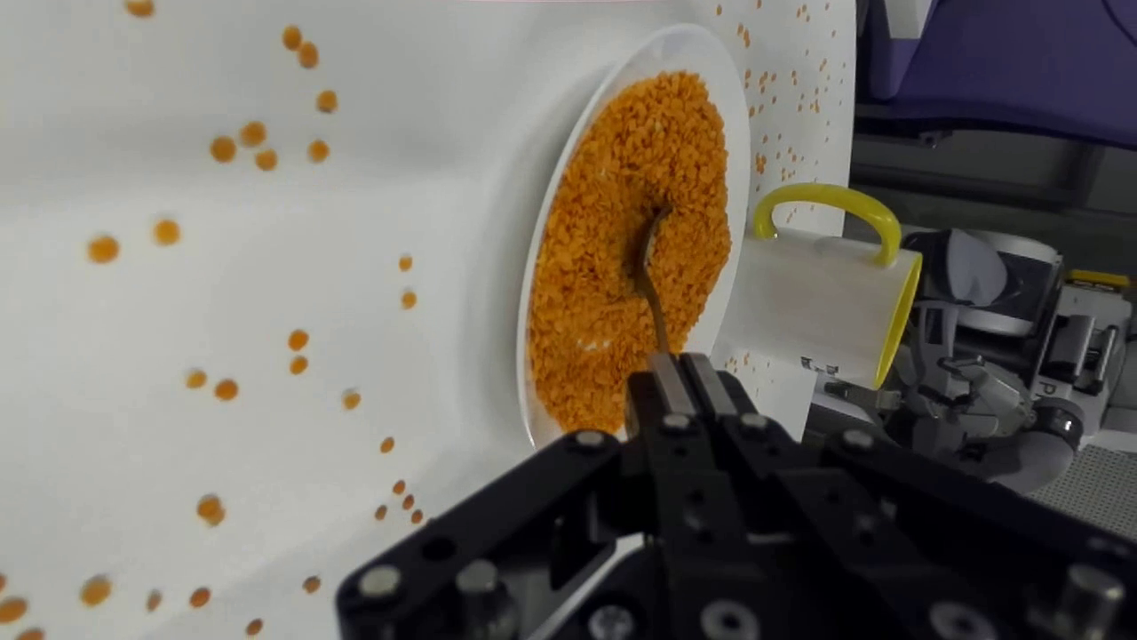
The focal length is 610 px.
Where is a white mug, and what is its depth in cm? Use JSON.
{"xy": [822, 294], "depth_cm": 32.9}
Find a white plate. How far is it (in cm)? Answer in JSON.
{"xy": [680, 47], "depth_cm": 21.9}
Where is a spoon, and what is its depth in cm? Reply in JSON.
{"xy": [645, 287], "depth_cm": 24.2}
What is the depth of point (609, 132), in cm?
20.9
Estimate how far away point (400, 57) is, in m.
0.14
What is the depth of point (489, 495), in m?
0.10
